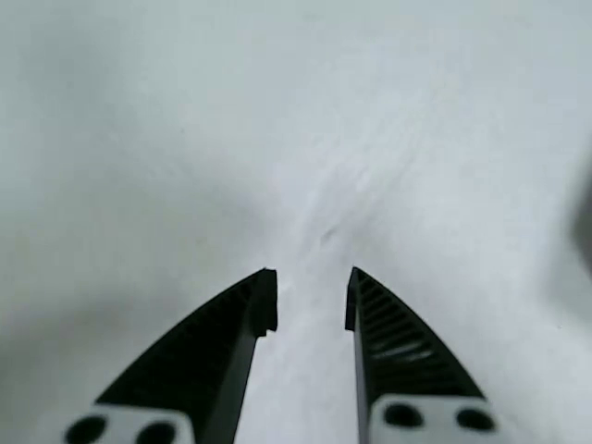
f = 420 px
Prompt: What depth does the camera see the point at (108, 80) at in cm?
Response: 20.0

Prompt: Depth of the point at (212, 66) from the viewer in cm?
Response: 21.4

Prompt: The point at (559, 240) closer than 50 cm to the lens? Yes or no?
Response: Yes

Prompt: camera to the point at (205, 104) distance pls
(Unit: cm)
Response: 20.5

Prompt: The point at (464, 181) closer than 40 cm to the lens? Yes or no?
Response: Yes

Prompt: At what distance from the camera does the point at (241, 67) appear in cm?
Response: 21.7

